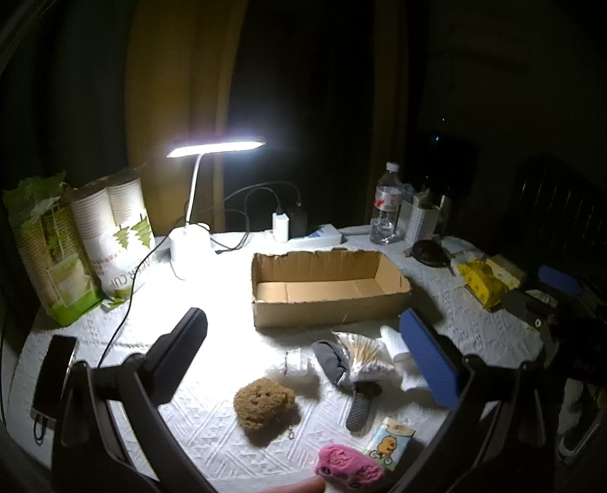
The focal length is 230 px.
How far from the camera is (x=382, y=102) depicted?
0.918m

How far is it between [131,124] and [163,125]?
85 mm

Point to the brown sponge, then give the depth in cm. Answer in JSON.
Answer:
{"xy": [263, 404], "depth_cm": 21.7}

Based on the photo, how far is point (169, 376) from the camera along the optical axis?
6.6 centimetres

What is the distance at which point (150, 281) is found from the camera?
39.9 centimetres

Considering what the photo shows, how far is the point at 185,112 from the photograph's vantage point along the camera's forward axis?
1.482 feet

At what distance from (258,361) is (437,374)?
28.3cm

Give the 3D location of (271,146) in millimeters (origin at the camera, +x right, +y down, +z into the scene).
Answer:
(-99, -321, 706)

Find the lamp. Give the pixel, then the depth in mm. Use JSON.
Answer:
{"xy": [216, 146], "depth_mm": 289}

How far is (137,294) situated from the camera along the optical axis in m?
0.361

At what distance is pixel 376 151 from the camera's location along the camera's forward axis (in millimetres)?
1036

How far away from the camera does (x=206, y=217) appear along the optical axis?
676 millimetres

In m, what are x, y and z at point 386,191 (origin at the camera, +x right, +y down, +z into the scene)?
(0.214, -0.134, 0.549)

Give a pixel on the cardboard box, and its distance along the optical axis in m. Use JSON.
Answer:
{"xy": [330, 290], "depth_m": 0.444}

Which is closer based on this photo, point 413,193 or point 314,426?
point 314,426

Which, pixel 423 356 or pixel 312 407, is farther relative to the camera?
pixel 312 407

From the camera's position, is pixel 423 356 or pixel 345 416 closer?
pixel 423 356

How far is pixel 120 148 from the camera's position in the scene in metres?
0.400

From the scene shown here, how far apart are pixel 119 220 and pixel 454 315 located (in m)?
0.664

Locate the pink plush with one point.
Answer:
(347, 462)

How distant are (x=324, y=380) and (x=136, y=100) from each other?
670mm
